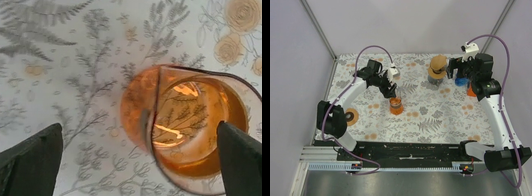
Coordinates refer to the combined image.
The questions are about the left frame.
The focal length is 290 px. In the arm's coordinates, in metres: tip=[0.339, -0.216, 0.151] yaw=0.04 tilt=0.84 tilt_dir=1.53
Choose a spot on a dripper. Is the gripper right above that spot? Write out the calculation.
Dripper: at (198, 130)
Going straight down, the gripper lands at: (128, 110)
Error right in the image ≈ 0.071 m
Error up in the image ≈ -0.022 m
Image right, in the arm's axes = (cos(yaw), sin(yaw)) = (cos(0.04), sin(0.04)) = (0.999, 0.040)
Image up, in the arm's axes = (-sin(yaw), cos(yaw)) = (-0.040, 0.999)
Move = error right × image right + error up × image up = 0.071 × (0.999, 0.040) + (-0.022) × (-0.040, 0.999) = (0.072, -0.019) m
New position = tip + move = (0.339, -0.216) + (0.072, -0.019) = (0.411, -0.235) m
Distance to move = √(0.072² + (-0.019)²) = 0.074 m
Lined up (within 0.02 m)? 0.074 ≥ 0.02, so no
